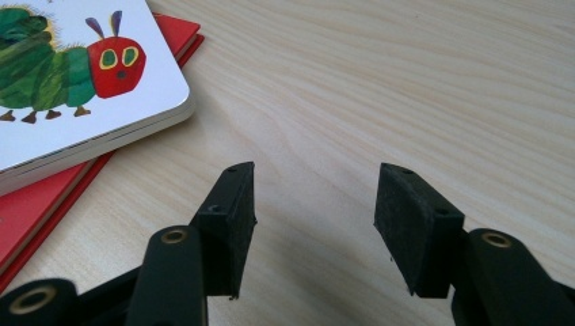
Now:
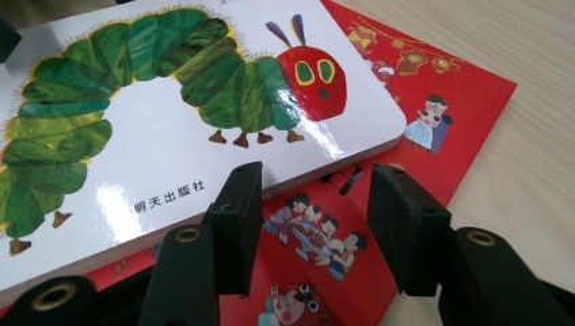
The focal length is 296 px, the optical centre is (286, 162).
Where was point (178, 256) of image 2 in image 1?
on the gripper
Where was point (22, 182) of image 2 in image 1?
out of view
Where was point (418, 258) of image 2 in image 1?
on the gripper
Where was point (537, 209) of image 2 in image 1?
[213, 110]
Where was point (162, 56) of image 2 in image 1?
out of view
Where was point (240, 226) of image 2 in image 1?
on the gripper
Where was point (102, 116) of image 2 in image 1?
out of view
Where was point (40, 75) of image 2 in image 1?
out of view
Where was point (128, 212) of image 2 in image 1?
out of view
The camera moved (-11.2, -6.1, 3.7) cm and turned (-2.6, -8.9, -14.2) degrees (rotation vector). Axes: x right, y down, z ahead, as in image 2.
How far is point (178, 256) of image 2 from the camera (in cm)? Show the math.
Match in image 1: it moves with the camera, so can't triangulate
Depth ≈ 5.6 cm
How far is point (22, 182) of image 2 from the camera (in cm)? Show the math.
Match in image 1: out of view, so can't triangulate
Depth ≈ 9.3 cm
